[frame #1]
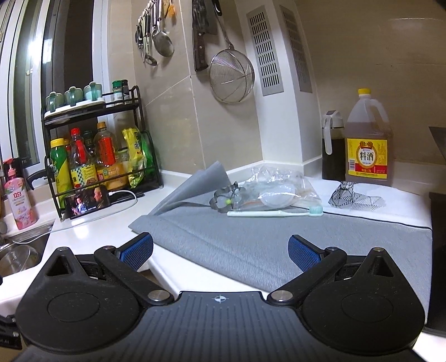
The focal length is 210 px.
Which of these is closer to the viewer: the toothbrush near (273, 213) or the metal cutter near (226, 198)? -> toothbrush
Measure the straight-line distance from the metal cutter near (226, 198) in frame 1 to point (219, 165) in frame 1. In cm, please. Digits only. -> 11.2
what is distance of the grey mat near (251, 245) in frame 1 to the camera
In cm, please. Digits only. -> 28.7
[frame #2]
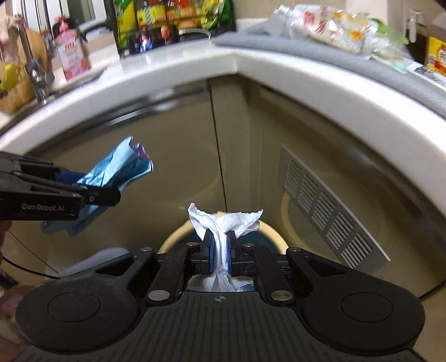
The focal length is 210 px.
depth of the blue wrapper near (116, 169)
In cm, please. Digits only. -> 18.0
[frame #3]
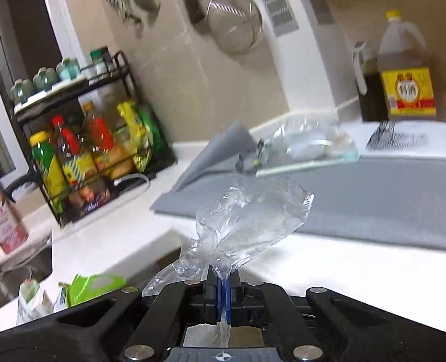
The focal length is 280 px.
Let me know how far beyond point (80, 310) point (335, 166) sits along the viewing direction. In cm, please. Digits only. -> 37.3
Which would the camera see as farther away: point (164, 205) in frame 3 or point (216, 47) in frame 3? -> point (216, 47) in frame 3
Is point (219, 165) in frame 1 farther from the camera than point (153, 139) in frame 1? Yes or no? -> no
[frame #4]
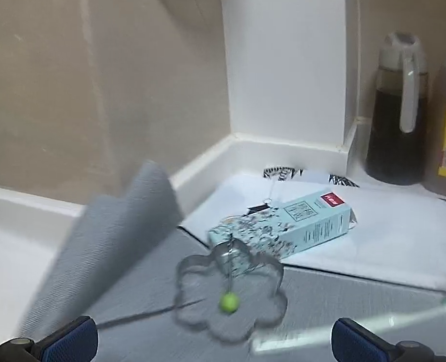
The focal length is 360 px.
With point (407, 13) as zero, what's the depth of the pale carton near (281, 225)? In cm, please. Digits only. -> -11.8
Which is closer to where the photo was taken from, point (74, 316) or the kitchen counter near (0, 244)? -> point (74, 316)
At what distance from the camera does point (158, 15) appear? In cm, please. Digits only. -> 30.6
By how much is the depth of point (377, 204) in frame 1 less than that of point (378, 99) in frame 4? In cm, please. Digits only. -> 13.0
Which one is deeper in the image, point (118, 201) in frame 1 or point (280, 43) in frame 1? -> point (118, 201) in frame 1
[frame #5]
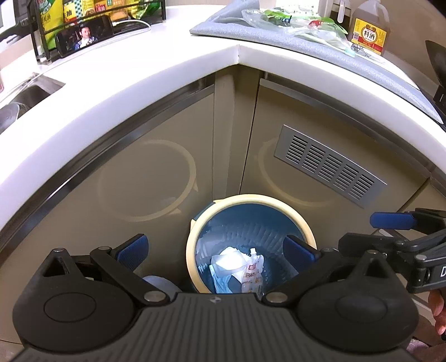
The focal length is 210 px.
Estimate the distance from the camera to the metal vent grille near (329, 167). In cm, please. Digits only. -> 35.2
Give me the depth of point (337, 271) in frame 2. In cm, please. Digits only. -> 6.8
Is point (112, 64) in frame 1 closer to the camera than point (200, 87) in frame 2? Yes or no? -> no
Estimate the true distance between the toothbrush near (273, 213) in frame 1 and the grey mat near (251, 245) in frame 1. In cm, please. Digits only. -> 11.6
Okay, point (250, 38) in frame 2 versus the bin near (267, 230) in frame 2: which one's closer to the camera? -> point (250, 38) in frame 2
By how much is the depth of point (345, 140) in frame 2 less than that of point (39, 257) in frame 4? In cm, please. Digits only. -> 16.7
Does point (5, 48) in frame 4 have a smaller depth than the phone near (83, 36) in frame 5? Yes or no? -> yes
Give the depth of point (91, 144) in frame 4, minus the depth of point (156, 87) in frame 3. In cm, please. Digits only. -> -52.9
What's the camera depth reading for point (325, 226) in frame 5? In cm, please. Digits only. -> 45.7
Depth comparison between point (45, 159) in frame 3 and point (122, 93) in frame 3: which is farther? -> point (122, 93) in frame 3
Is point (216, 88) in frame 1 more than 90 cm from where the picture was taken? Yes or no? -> no
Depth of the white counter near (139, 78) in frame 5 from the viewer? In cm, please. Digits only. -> 18.2
